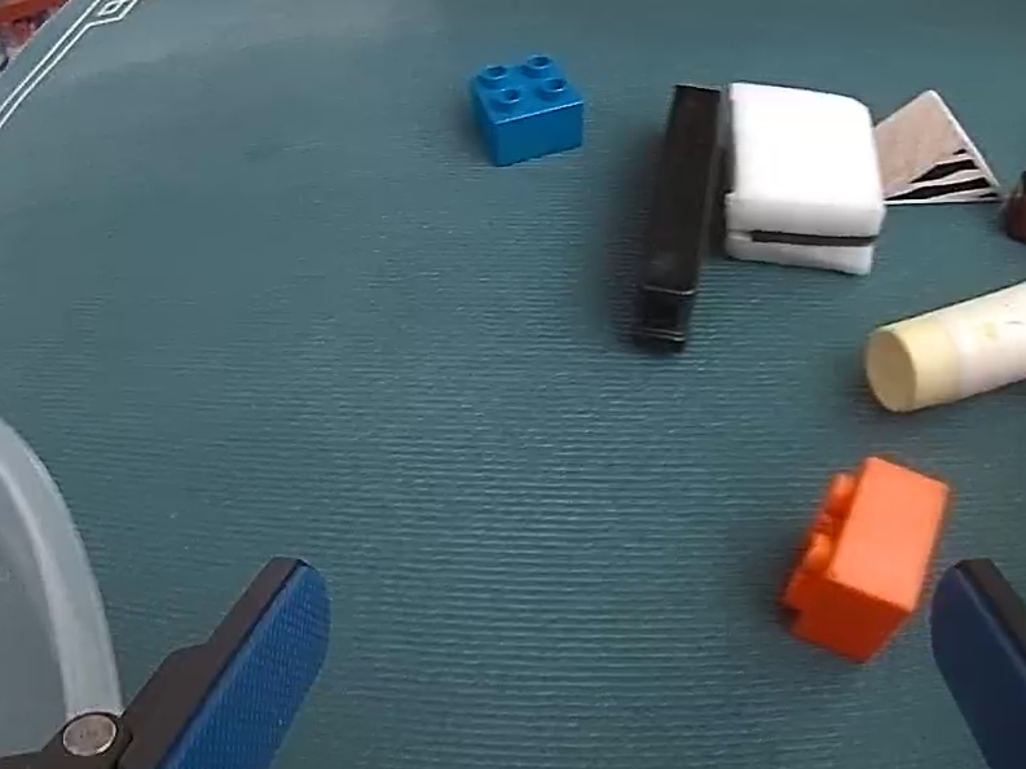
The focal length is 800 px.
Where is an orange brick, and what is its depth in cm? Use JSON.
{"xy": [871, 557], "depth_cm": 14.5}
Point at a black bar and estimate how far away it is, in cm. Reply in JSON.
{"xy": [679, 214], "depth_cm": 21.0}
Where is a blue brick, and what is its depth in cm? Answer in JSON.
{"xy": [528, 106], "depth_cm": 25.1}
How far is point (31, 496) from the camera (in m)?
0.14
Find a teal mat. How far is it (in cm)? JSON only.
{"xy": [386, 266], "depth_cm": 23.0}
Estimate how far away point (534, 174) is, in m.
0.26
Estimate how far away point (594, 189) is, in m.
0.26
